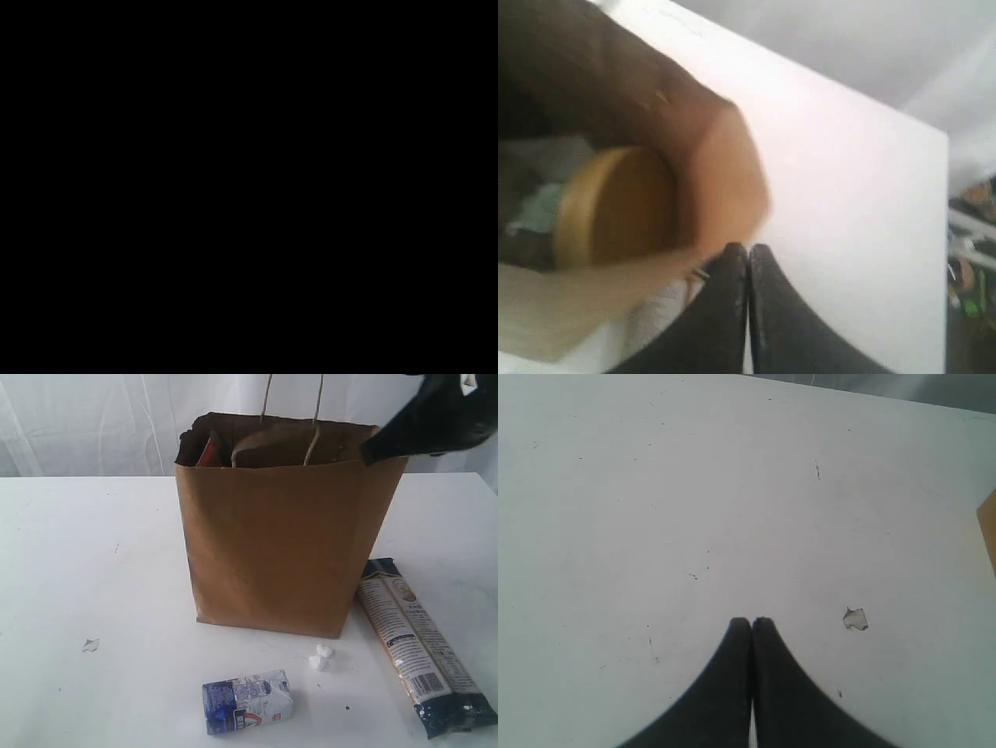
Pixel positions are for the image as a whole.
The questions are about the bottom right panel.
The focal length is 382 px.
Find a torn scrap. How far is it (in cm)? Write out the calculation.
Position in the image: (855, 619)
Endpoints: (842, 618), (867, 620)
Size in pixels = sqrt((867 - 842)^2 + (620 - 618)^2) = 25 px
Physical size ≈ 1.9 cm
Distance = focal length * physical size / size in pixels = 382 * 1.9 / 25 = 29.0 cm
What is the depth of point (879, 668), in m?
0.278
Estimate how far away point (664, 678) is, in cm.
25.0
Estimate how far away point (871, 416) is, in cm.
54.4
